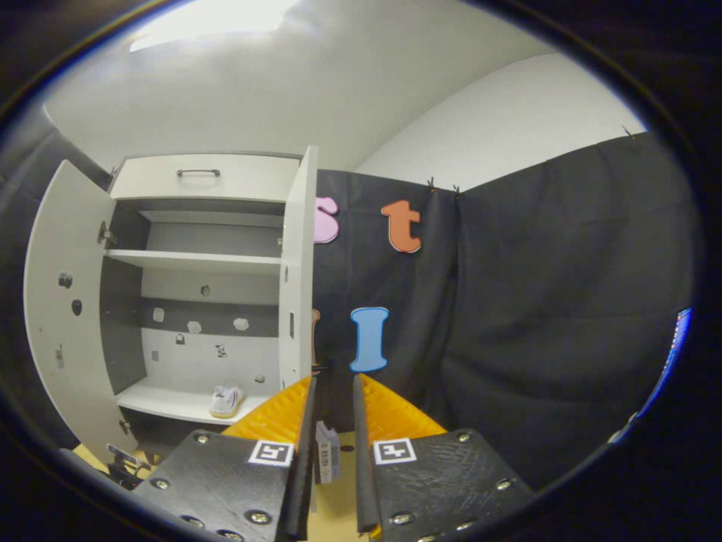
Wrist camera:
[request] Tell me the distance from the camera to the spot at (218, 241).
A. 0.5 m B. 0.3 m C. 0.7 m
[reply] C
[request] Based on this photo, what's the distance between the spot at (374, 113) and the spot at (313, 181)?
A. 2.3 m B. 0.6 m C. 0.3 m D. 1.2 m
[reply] A
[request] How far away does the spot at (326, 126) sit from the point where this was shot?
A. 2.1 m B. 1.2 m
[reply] A
